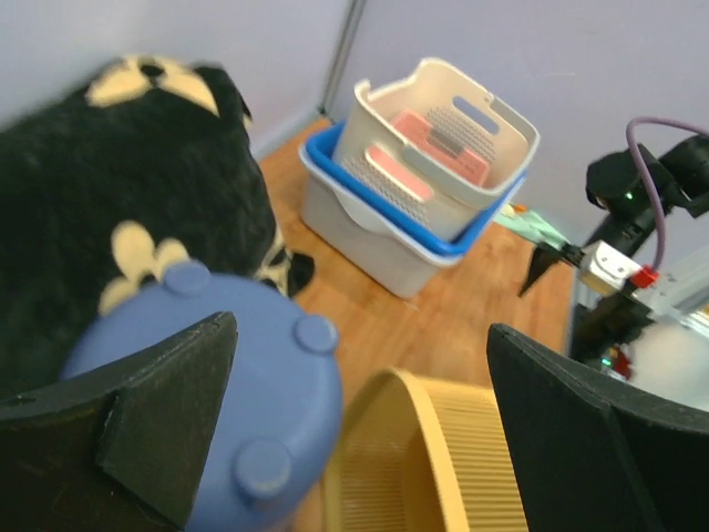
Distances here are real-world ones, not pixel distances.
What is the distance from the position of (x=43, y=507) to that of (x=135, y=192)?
15.10 inches

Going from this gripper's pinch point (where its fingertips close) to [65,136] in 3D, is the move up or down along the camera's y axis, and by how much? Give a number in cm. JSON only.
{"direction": "up", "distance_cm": 14.1}

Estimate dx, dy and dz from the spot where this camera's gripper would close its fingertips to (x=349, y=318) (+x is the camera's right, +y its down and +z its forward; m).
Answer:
(-0.019, 0.061, 0.564)

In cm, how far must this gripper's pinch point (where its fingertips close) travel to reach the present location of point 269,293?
22.8

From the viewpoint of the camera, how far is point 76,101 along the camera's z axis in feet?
1.412

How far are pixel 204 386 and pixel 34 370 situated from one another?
0.909 feet

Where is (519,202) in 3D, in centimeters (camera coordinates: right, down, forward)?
(39.2, -16.8, 107.3)

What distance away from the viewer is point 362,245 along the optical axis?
0.733m

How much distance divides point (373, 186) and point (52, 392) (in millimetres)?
607

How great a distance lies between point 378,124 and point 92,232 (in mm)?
385

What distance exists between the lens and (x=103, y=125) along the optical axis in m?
0.413

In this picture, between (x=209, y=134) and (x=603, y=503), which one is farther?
(x=209, y=134)

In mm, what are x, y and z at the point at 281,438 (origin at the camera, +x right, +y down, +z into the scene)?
(-54, 115, 294)

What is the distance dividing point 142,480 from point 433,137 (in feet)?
2.981

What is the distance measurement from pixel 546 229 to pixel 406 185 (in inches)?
23.07

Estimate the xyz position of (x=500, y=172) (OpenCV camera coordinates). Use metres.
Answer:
(0.276, -0.194, 0.858)

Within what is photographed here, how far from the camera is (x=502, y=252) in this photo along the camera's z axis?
3.155 ft

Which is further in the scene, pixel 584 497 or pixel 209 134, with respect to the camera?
pixel 209 134

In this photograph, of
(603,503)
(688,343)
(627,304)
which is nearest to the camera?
(603,503)

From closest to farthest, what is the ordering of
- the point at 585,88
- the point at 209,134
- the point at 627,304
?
the point at 209,134, the point at 627,304, the point at 585,88

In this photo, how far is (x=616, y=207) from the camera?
0.507 m

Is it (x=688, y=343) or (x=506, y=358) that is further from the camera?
(x=688, y=343)

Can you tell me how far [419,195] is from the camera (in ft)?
2.062

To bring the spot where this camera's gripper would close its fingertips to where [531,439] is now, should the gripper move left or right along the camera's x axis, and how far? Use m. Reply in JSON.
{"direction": "right", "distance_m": 0.043}

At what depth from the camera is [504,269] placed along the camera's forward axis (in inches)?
36.43

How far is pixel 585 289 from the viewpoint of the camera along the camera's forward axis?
97.3 centimetres

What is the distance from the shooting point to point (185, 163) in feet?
1.451
